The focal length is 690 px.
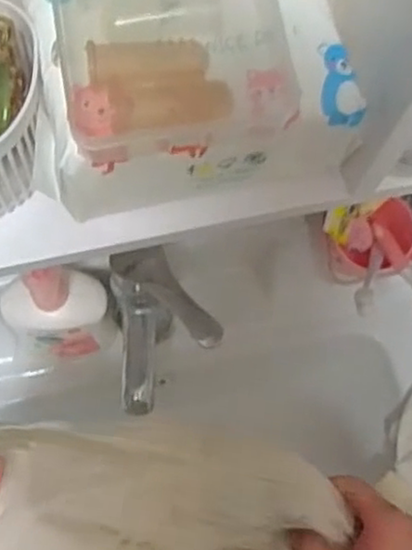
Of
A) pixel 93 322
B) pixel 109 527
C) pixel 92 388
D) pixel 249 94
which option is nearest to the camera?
pixel 249 94

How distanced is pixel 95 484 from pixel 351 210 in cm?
32.0

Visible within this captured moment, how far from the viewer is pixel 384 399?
2.438 ft

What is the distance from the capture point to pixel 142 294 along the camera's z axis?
58.4 centimetres

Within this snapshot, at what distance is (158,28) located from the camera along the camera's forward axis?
12.31 inches

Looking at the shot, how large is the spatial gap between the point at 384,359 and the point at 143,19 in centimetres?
52.4

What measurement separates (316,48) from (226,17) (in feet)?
0.14

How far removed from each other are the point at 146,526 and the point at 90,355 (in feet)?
0.83

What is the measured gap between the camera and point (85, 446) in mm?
448

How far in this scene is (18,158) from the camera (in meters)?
0.33

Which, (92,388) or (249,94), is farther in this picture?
(92,388)

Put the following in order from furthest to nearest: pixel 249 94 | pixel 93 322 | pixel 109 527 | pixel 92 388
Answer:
pixel 92 388
pixel 93 322
pixel 109 527
pixel 249 94

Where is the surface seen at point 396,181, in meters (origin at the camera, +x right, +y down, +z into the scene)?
(0.108, -0.054, 0.395)

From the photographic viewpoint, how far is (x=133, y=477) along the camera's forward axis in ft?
1.51

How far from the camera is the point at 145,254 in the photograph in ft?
1.84

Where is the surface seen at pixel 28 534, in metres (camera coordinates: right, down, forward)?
(-0.103, 0.150, 0.399)

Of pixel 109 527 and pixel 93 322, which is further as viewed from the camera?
pixel 93 322

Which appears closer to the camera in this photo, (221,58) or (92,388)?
(221,58)

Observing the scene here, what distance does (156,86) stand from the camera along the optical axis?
0.976 ft

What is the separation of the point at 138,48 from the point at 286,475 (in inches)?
14.45

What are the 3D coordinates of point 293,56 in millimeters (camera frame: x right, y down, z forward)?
(40, -100, 313)

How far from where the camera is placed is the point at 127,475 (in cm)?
46.1

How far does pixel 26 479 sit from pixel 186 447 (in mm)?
144
